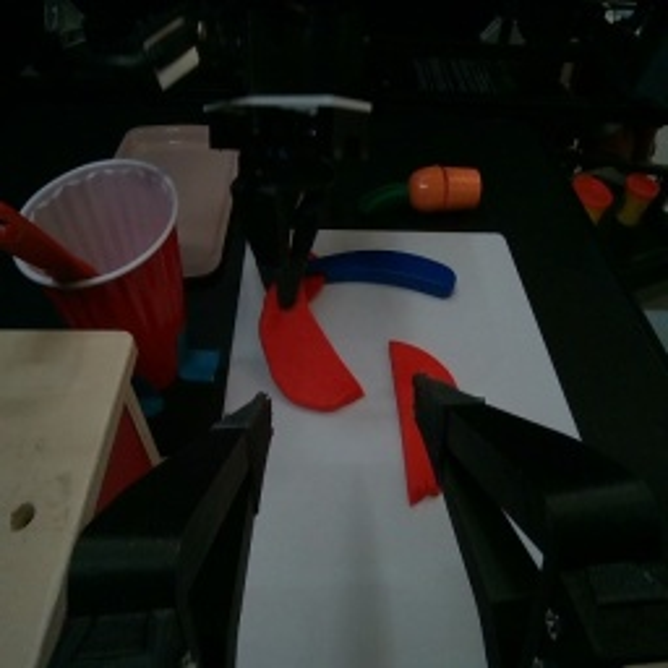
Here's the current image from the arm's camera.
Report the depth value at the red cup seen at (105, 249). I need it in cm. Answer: ~29.3 cm
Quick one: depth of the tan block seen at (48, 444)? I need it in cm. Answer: ~17.0 cm
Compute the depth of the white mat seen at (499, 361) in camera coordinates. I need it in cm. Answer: ~34.2 cm
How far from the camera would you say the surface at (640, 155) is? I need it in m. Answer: ~0.633 m
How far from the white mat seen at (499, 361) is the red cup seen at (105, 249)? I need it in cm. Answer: ~31.3 cm
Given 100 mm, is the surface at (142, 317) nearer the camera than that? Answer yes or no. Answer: No
